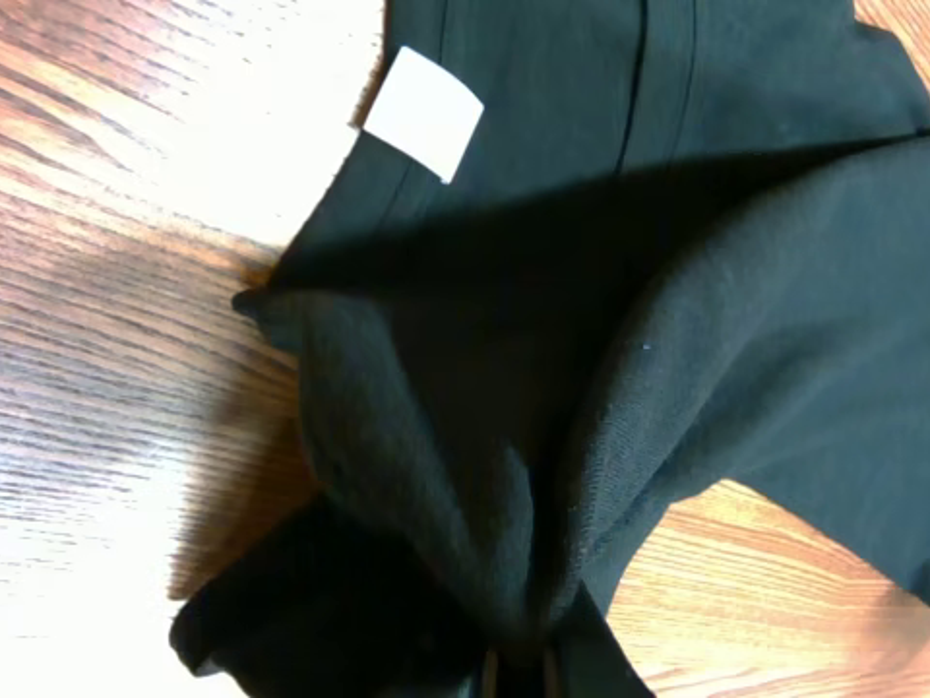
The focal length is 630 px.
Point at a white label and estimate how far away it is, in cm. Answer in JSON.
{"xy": [427, 109], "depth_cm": 18.9}
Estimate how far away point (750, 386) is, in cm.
28.8
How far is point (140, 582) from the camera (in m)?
0.20
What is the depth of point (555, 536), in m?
0.09
